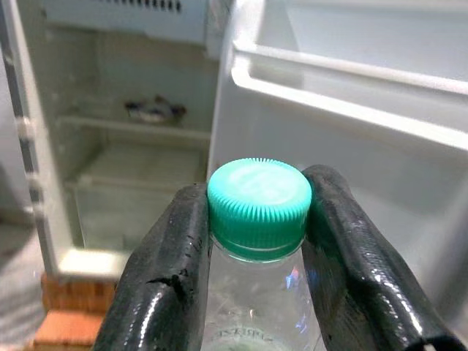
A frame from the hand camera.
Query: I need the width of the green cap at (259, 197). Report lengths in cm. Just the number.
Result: 2.7
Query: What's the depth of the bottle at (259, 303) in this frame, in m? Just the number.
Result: 0.105
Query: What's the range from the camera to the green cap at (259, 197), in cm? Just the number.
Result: 7.9
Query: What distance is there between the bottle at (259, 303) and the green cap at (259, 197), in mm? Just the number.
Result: 48
